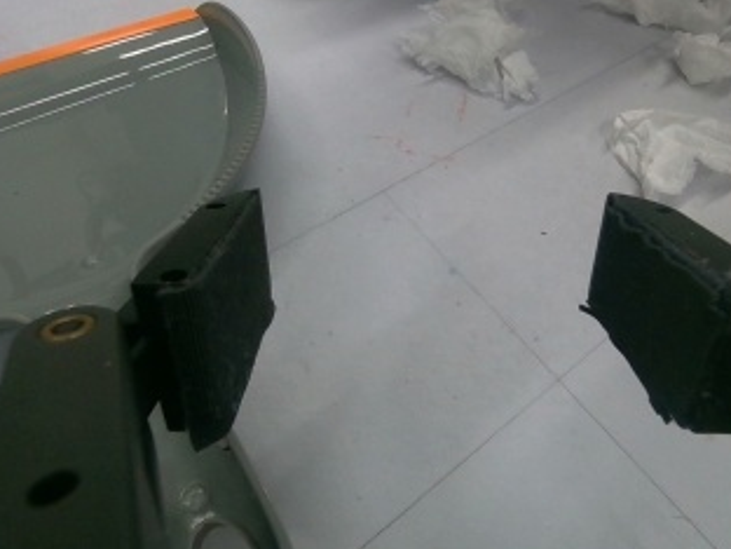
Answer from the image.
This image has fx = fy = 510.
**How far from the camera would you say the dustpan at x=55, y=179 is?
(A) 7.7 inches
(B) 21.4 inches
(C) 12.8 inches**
(A)

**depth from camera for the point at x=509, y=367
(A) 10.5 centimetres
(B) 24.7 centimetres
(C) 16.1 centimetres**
(C)

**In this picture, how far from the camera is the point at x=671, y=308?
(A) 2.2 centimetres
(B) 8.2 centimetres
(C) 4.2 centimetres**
(B)

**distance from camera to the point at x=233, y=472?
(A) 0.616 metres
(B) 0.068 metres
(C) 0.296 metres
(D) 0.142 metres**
(D)

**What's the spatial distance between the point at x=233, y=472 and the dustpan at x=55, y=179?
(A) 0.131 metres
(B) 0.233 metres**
(A)

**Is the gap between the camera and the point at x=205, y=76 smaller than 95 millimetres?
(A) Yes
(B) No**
(B)

